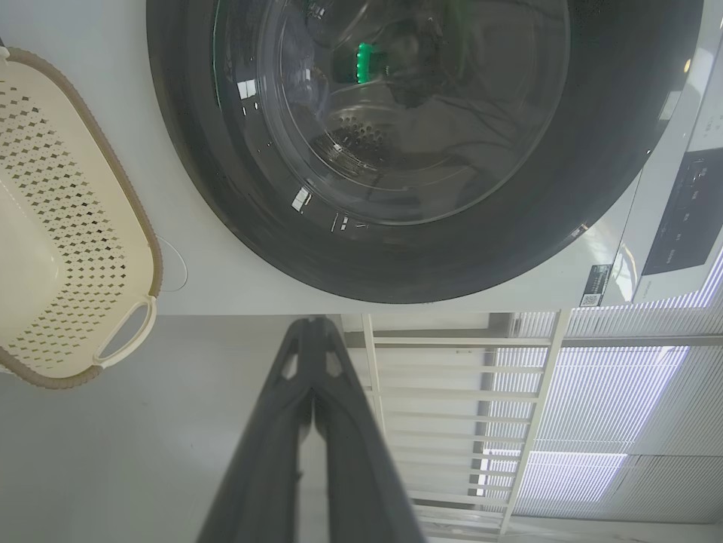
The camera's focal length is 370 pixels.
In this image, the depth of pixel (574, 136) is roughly 13.5in.
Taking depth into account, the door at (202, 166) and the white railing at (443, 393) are 69.1in apart.
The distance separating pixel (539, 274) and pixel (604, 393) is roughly 72.3in.
